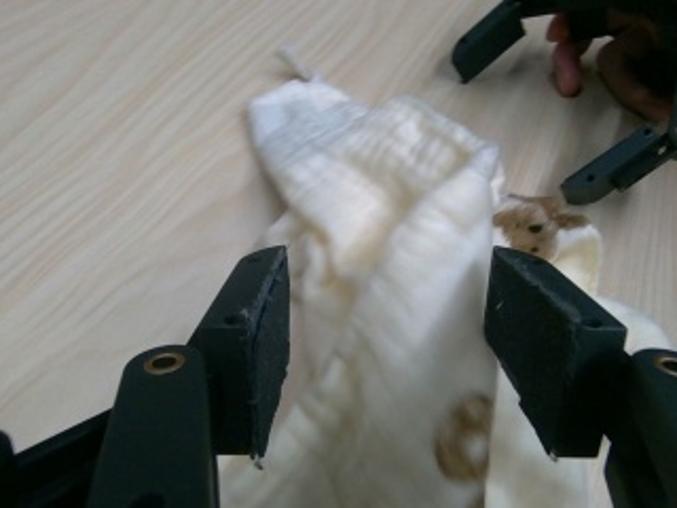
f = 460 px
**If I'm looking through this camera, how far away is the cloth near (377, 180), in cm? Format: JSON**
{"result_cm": 16.1}

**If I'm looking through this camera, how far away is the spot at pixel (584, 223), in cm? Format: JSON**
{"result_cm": 16.3}

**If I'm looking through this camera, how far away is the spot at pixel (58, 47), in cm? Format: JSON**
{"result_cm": 22.7}

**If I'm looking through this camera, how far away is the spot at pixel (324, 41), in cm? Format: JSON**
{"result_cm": 25.6}

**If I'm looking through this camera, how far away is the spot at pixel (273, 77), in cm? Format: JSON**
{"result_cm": 23.4}

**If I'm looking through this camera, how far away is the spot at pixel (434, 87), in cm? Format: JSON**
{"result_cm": 24.5}

